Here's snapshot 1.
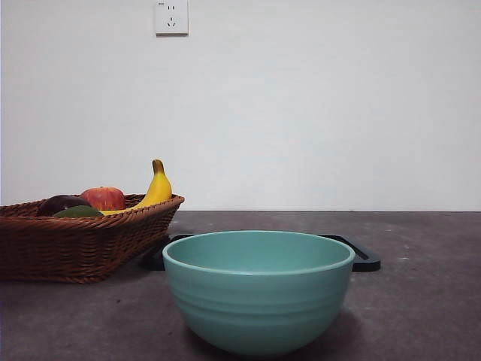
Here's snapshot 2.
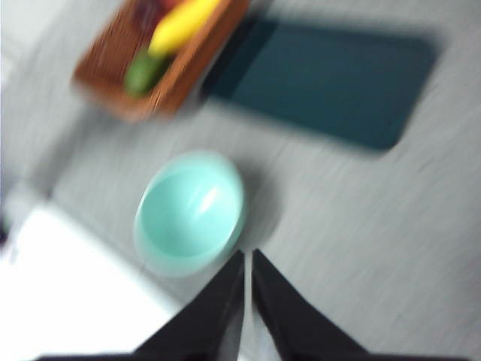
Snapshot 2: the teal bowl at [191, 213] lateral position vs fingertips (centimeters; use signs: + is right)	-6.5
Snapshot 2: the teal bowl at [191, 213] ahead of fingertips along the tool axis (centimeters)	25.6
